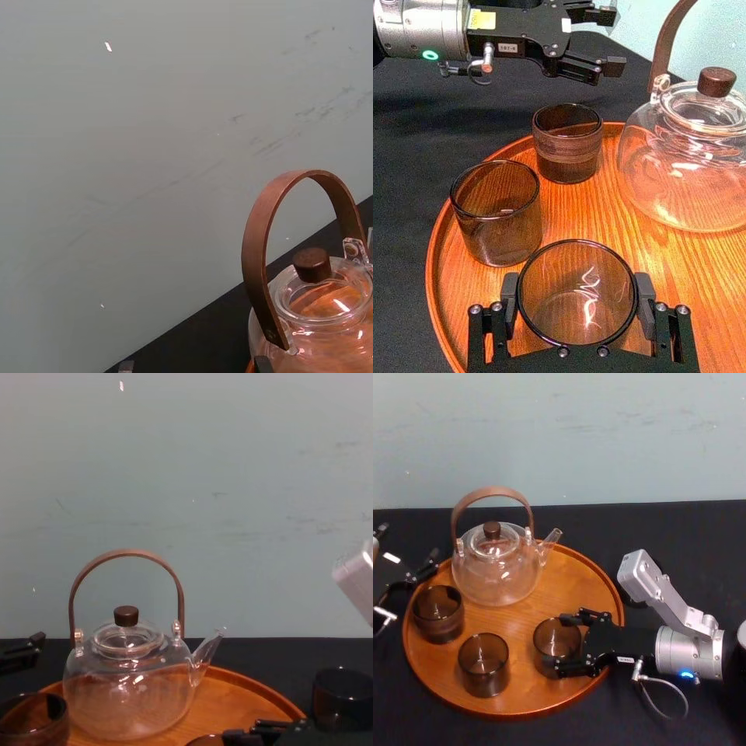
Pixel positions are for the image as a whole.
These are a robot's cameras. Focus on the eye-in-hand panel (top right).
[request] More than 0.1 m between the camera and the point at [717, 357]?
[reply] yes
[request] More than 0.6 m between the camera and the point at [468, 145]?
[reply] no
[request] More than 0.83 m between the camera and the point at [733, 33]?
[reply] no
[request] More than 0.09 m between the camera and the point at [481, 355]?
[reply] yes
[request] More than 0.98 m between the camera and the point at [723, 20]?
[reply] no
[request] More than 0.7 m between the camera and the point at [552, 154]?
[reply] no
